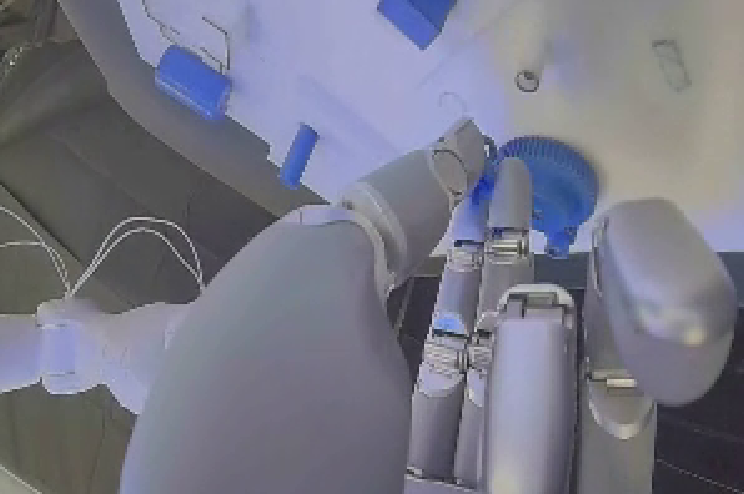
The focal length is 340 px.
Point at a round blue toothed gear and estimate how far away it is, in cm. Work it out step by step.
Location: (565, 185)
Opposite edges: (534, 135), (577, 227)
Size in the image = √((577 − 534)² + (227 − 135)²) = 102 px
Real size ≈ 4.7 cm
Distance = focal length × real size / size in the image = 340 × 4.7 / 102 = 15.7 cm
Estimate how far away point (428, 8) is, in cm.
9.9
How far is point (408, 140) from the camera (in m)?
0.217
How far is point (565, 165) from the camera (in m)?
0.147
